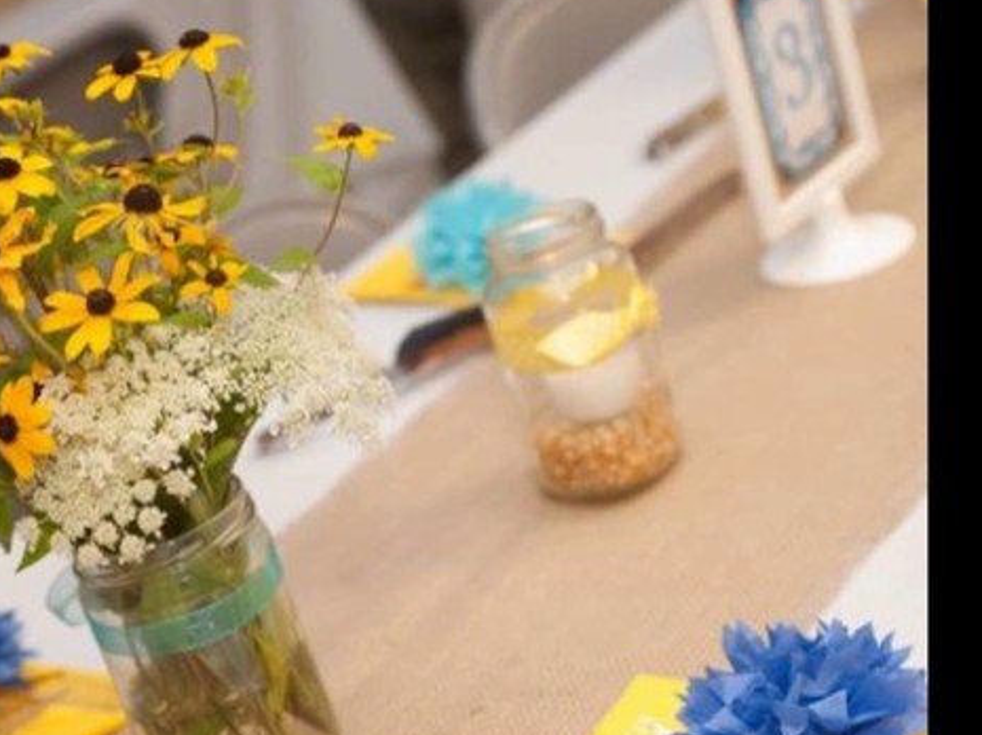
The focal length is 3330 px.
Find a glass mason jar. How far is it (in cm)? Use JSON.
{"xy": [581, 351], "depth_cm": 169.0}
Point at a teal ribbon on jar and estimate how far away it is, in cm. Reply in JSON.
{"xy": [176, 626], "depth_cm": 144.1}
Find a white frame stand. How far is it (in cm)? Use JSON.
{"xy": [837, 246], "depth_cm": 185.3}
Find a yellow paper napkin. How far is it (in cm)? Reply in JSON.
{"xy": [1, 727], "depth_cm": 166.2}
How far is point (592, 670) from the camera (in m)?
1.543
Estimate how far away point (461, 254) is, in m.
1.962
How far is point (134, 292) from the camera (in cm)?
137.5
